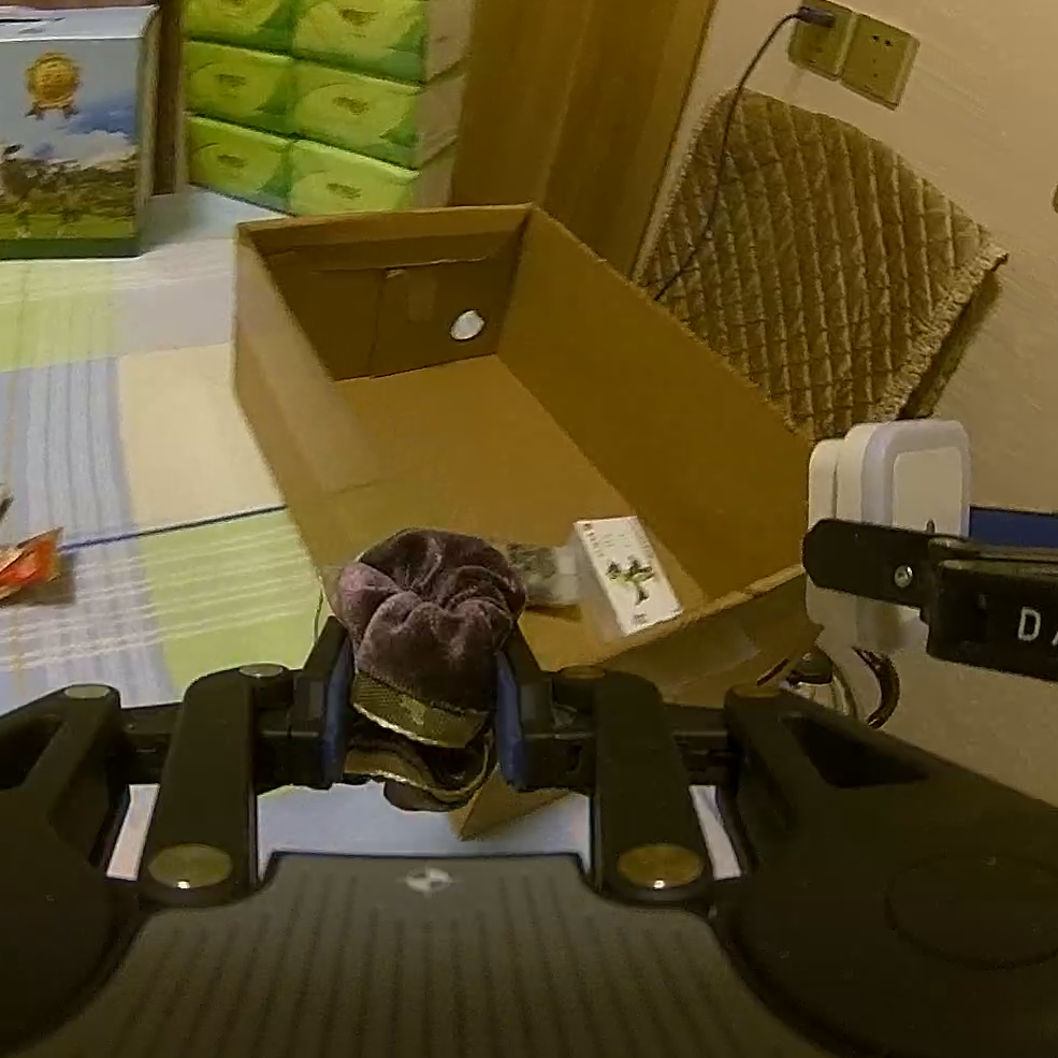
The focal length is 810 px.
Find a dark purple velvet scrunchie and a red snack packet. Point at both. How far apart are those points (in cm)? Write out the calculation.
Dark purple velvet scrunchie: pixel (426, 605), depth ≈ 13.8 cm
Red snack packet: pixel (3, 571), depth ≈ 37.2 cm
Difference across the image ≈ 22.3 cm
Depth difference = 37.2 - 13.8 = 23.4 cm
Distance = √(difference across the image² + depth difference²) = √(22.3² + 23.4²) = 32.3 cm
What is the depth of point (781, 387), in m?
0.856
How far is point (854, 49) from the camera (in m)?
0.742
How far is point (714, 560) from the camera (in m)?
0.452
